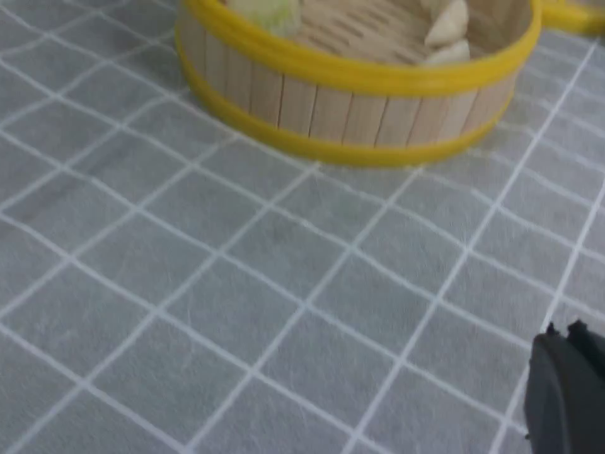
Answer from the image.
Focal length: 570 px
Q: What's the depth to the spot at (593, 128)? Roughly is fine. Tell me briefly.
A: Around 369 millimeters.
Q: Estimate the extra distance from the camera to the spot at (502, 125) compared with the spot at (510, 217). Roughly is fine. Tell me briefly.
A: The spot at (502, 125) is 56 millimeters farther back.
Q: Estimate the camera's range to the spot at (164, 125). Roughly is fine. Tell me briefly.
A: Somewhere near 318 millimeters.
